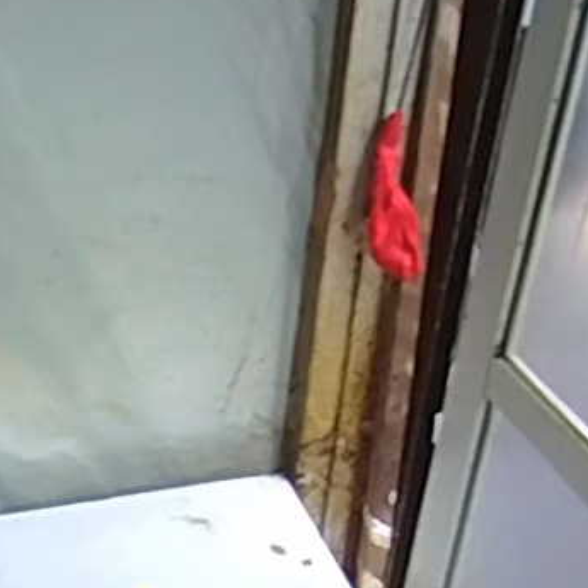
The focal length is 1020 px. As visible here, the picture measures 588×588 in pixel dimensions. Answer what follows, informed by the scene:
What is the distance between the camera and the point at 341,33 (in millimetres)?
1039

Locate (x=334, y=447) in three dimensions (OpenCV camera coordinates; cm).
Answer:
(5.1, 19.1, 126.0)

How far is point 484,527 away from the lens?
906mm

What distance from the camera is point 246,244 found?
1.141 metres

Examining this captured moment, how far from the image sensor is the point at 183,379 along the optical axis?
1.206 m

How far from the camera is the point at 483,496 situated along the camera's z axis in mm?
897

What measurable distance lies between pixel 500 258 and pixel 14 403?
22.86 inches

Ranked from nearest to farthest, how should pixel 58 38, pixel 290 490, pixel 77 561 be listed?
1. pixel 58 38
2. pixel 77 561
3. pixel 290 490

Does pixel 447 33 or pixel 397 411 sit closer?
pixel 447 33

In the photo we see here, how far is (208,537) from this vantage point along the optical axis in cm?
113.0

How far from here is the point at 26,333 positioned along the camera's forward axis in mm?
1098

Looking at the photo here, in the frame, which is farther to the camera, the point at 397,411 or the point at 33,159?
the point at 397,411

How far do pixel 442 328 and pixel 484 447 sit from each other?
33.9cm

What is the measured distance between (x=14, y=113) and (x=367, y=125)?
352 mm

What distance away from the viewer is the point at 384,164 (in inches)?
42.42

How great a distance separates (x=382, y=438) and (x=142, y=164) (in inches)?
17.94

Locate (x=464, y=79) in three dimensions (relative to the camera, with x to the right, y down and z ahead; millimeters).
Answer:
(185, -233, 1103)

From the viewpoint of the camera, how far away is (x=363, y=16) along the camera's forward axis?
1.020m

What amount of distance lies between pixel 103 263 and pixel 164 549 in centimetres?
31.6

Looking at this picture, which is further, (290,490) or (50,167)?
(290,490)

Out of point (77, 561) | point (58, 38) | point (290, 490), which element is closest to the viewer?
point (58, 38)

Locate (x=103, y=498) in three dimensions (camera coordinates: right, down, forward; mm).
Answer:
(-226, 243, 1212)

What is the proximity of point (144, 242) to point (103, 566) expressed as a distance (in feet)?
1.134
